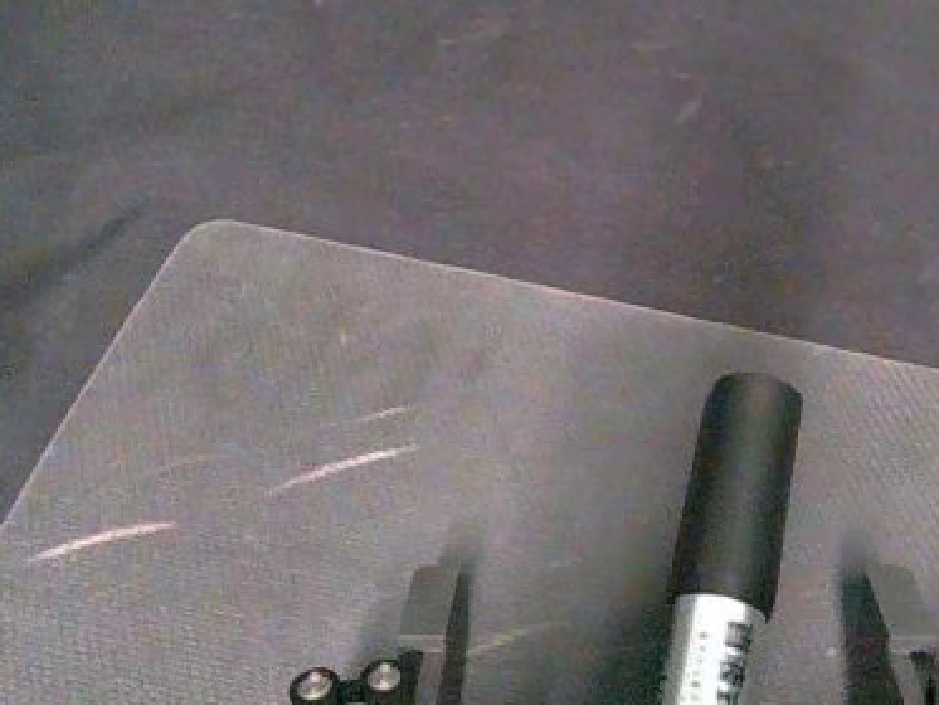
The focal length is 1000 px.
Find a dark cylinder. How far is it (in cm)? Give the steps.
Location: (731, 532)
Edge pixels: (690, 484), (787, 499)
Span in the image = sqrt((787 - 690)^2 + (499 - 484)^2) = 98 px
Physical span: about 1.9 cm
Depth = focal length * physical span / span in the image = 1000 * 1.9 / 98 = 19.4 cm
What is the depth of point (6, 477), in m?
0.20
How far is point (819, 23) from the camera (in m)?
0.28
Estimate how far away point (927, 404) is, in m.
0.22
